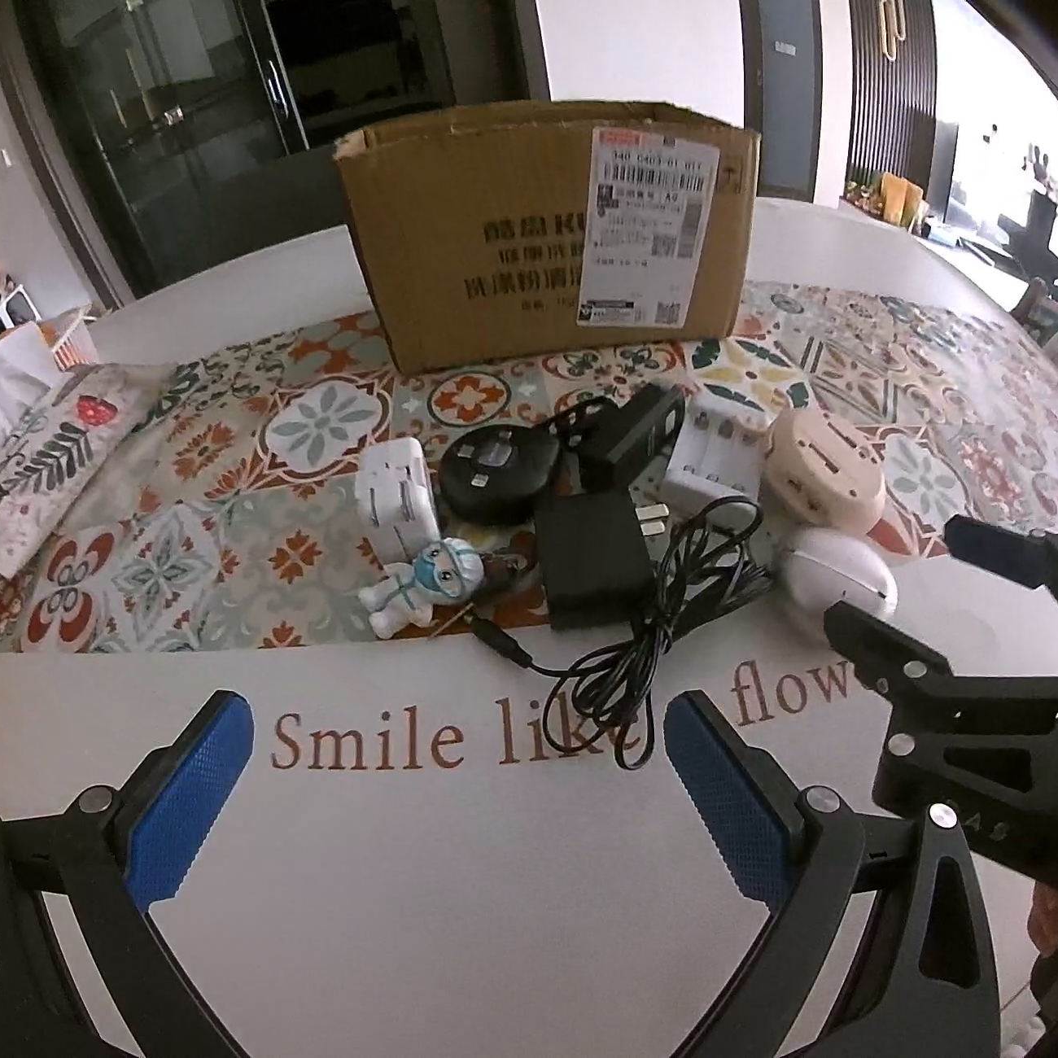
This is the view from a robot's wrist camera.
Imagine wiping the image blank with a sideways stroke beginning at the right border. Does the fabric tissue cover located at 50,456 vanish ahead of the centre point?
no
Relative to the white battery charger, is steering to the right a move toward or away from it?
toward
